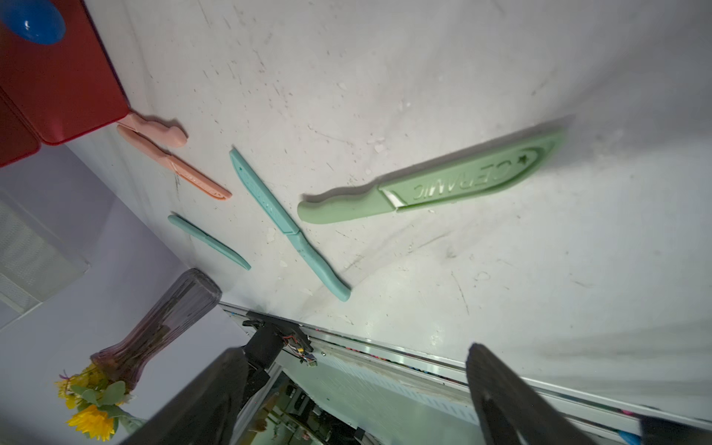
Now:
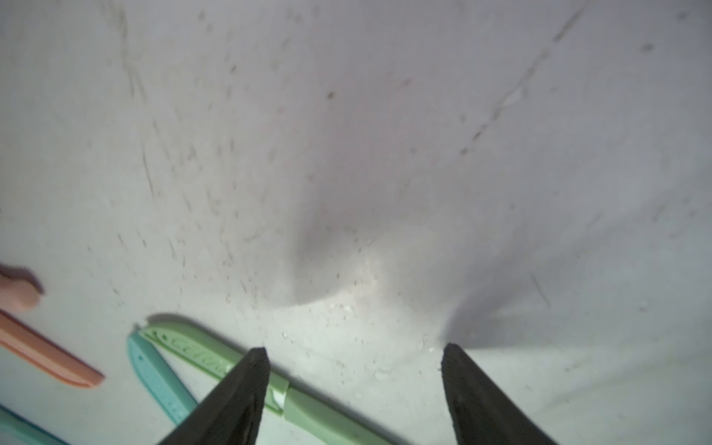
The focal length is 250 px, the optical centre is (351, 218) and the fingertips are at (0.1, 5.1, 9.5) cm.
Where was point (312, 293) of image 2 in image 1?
[316, 78]
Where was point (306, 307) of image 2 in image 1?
[316, 94]
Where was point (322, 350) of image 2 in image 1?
[336, 132]
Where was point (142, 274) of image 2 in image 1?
[223, 102]
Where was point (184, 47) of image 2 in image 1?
out of view
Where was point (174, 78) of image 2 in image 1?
out of view
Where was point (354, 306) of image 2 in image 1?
[346, 81]
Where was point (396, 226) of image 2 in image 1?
out of view
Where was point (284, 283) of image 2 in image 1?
[297, 75]
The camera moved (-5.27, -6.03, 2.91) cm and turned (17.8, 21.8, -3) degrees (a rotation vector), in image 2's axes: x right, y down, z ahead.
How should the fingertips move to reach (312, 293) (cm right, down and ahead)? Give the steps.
In image 1: (316, 78)
Lens distortion: small, but non-square pixels can throw off triangulation
Depth ~ 10.7 cm
Right of the camera ~ -1.7 cm
Down from the camera ~ 3.0 cm
From the fingertips = (right, down, depth) - fingertips = (-1.7, 3.0, 10.7) - (0.1, 5.1, 9.5) = (-1.8, -2.1, 1.2) cm
Between the fingers? no
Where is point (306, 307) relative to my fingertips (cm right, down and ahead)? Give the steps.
In image 1: (316, 94)
Lens distortion: small, but non-square pixels can throw off triangulation
Depth ~ 11.0 cm
Right of the camera ~ -2.0 cm
Down from the camera ~ 3.7 cm
From the fingertips = (right, down, depth) - fingertips = (-2.0, 3.7, 11.0) - (0.1, 5.1, 9.5) = (-2.1, -1.4, 1.5) cm
Between the fingers? no
